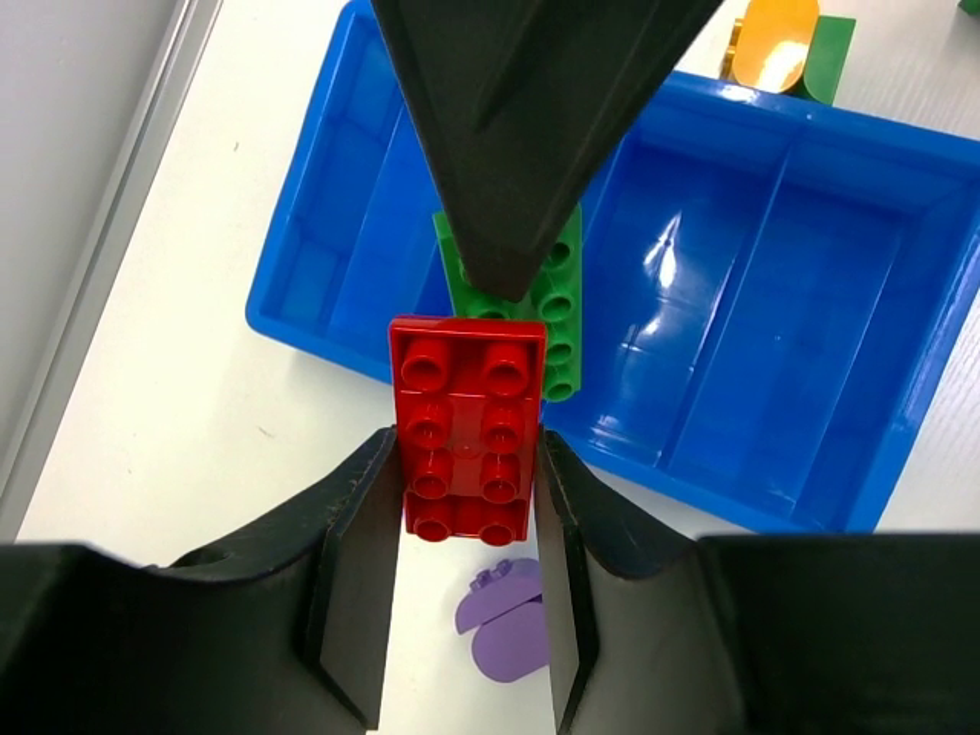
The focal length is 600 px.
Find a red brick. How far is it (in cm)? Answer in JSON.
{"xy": [467, 429], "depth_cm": 13.3}
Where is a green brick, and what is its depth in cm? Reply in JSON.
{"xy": [561, 314], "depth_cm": 13.6}
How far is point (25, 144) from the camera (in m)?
0.433
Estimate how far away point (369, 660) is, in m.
0.104
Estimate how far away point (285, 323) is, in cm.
34.9
